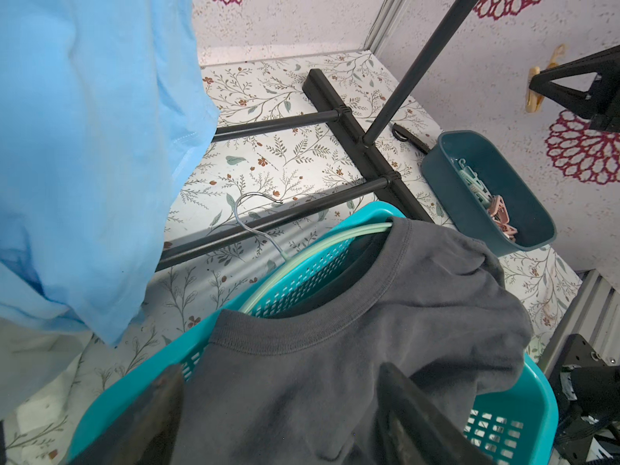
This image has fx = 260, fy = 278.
> camera to the spot at (231, 100) distance pls
In cm, please.
44.7 centimetres
> Tell me the distance from the viewpoint to the spot at (250, 293). In cm, please.
21.2 centimetres
> camera to the spot at (458, 109) distance pls
In cm, please.
70.0 centimetres
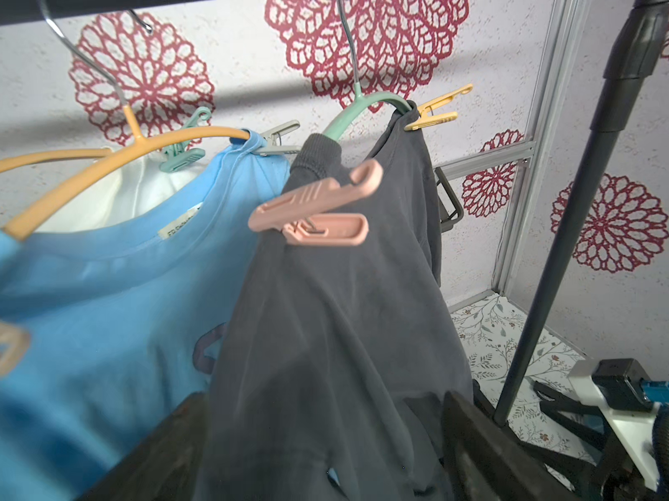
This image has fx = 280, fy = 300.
> camera to the spot at (664, 95) distance pls
In cm, please.
48.5 centimetres
> Tell me the distance from the viewpoint to the spot at (119, 403). In cm, please.
16.7 centimetres
> camera to the spot at (182, 469) distance pls
In cm, please.
8.4 centimetres
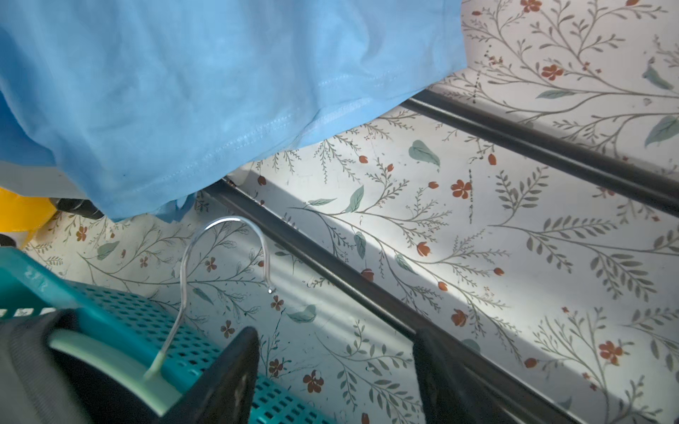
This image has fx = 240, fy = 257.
> camera to the spot at (229, 394) distance pls
In cm, please.
6.8 centimetres
> Tell me the distance from the viewpoint to the spot at (351, 207). In cm, please.
22.9 centimetres
> camera to the spot at (152, 138) distance pls
In cm, please.
17.9 centimetres
